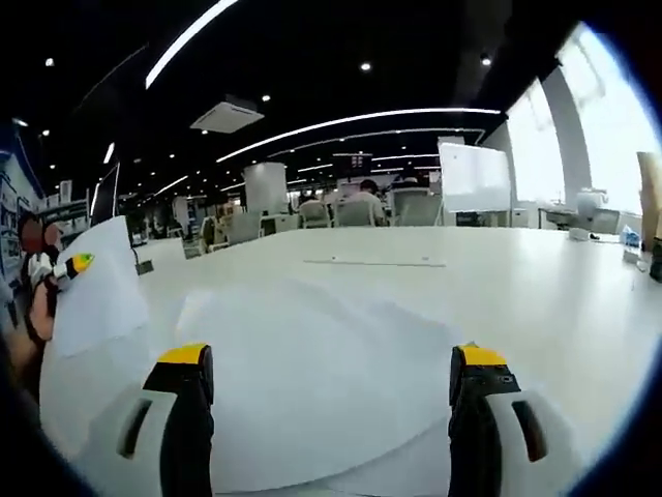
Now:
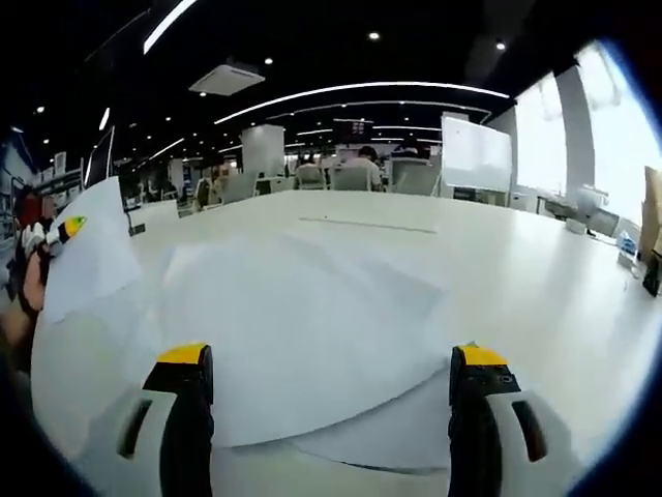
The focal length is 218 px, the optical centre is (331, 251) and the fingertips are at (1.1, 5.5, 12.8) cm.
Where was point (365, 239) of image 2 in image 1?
[374, 280]
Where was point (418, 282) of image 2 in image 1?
[428, 320]
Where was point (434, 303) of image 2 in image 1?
[441, 341]
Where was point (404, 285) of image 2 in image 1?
[415, 325]
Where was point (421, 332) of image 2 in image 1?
[428, 375]
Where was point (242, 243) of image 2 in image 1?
[253, 290]
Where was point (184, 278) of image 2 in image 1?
[194, 324]
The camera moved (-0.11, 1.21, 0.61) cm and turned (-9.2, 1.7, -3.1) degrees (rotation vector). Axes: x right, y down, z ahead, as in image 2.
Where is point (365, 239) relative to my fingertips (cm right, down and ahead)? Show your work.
Match in image 1: (374, 280)
Lens distortion: small
Without the rotation = (374, 280) rotated by (9.2, -1.7, 3.1) degrees = (366, 247)
Parallax in y = 247 − 239 = 8 px, too small to triangulate
Depth by eye ≈ 32.6 cm
Right of the camera = (x − centre x) × depth / focal length = (365 − 331) × 32.6 / 218 = 5.1 cm
Down from the camera = (y − centre y) × depth / focal length = (239 − 251) × 32.6 / 218 = -1.8 cm
From the fingertips = (right, down, depth) − fingertips = (5.1, -1.8, 32.6) − (1.1, 5.5, 12.8) = (4.0, -7.3, 19.8) cm
Would closing now pinch that exact spot? no
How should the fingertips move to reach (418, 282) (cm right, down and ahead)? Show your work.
Match in image 1: (428, 320)
Lens distortion: too large to triangulate
Depth by eye ≈ 19.9 cm
Right of the camera ≈ 8.5 cm
Down from the camera ≈ 3.0 cm
From the fingertips = (right, down, depth) − fingertips = (8.5, 3.0, 19.9) − (1.1, 5.5, 12.8) = (7.4, -2.5, 7.1) cm
Would closing now pinch that exact spot? no
